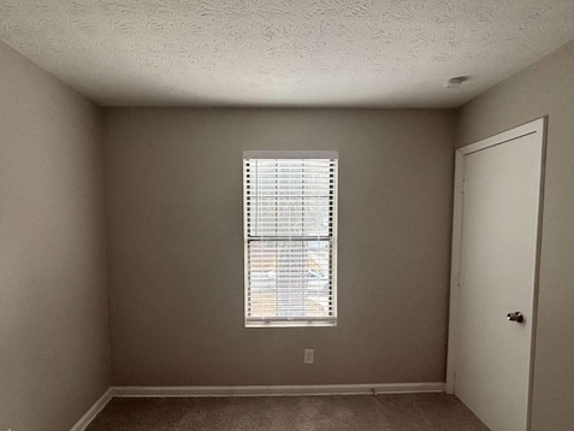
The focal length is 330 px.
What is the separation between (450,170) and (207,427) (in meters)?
2.81

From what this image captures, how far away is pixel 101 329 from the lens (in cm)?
263

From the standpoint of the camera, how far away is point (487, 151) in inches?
98.2

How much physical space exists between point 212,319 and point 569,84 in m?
2.78

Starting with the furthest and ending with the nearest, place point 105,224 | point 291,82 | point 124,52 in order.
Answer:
point 105,224
point 291,82
point 124,52

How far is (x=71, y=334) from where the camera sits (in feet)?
7.27

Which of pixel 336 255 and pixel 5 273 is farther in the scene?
pixel 336 255

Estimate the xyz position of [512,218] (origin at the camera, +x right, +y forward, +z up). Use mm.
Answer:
(1450, 2198, -29)

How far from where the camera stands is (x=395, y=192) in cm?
287

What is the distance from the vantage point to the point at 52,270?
80.5 inches

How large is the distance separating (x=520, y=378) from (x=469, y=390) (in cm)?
70

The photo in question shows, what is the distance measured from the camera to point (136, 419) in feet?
7.88

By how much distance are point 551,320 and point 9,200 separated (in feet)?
9.75

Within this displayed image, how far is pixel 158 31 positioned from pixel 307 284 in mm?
2092

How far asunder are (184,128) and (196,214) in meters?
0.72

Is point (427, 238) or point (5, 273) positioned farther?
point (427, 238)

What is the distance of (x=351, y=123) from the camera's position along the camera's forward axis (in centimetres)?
288

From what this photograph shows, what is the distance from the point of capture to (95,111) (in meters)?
2.67

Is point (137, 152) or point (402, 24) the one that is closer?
point (402, 24)

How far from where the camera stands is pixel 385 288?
9.39 feet

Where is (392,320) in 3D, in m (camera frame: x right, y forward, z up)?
(0.92, 2.86, -0.92)

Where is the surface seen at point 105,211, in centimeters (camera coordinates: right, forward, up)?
(-152, 276, 3)

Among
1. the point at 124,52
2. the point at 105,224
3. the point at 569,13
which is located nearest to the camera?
the point at 569,13
